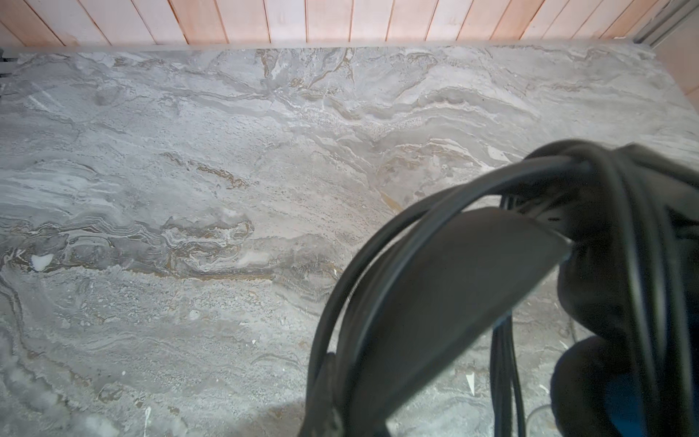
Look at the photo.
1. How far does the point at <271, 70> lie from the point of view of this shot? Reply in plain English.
Approximately 385 mm.
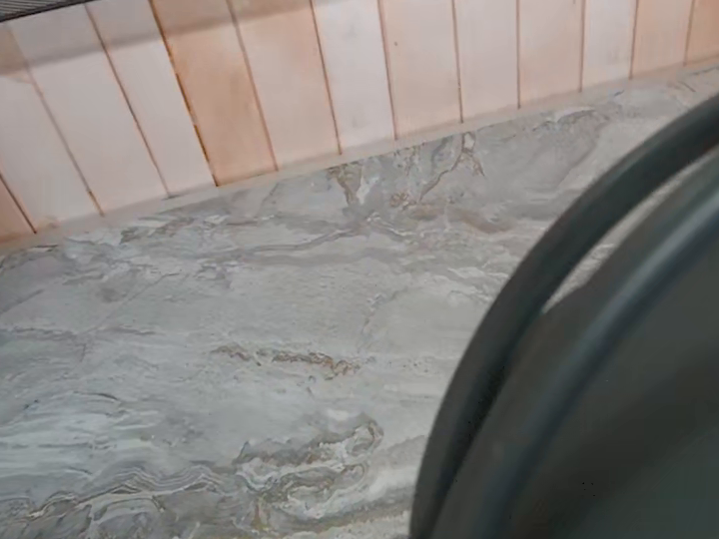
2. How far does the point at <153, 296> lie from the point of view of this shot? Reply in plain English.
Approximately 628 mm.
